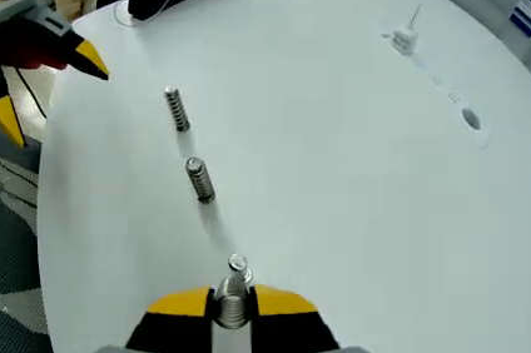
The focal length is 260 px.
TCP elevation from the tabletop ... 8.1 cm
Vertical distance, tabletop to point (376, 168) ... 0.0 cm
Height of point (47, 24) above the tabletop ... 15.1 cm
